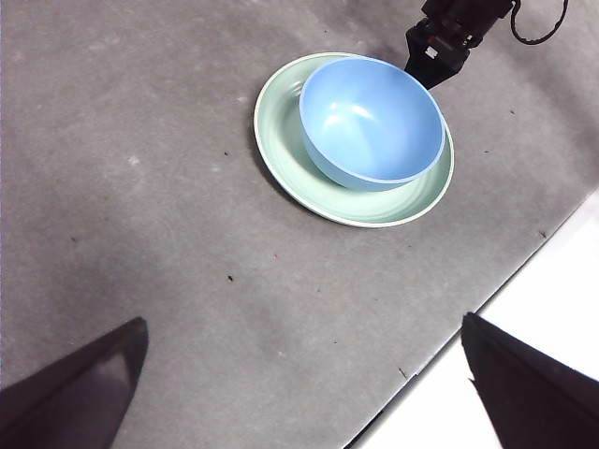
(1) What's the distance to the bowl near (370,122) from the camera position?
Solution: about 44.2cm
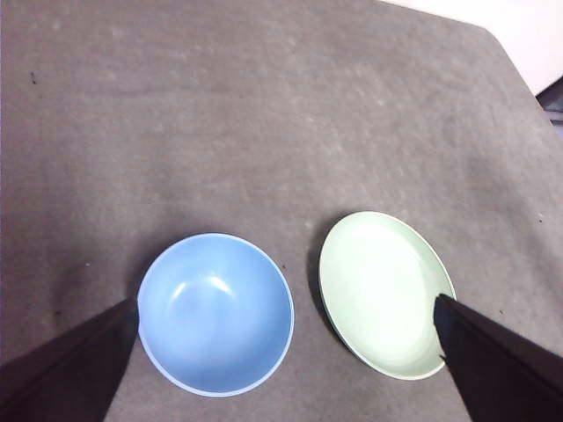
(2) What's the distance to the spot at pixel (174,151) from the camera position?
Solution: about 45.2cm
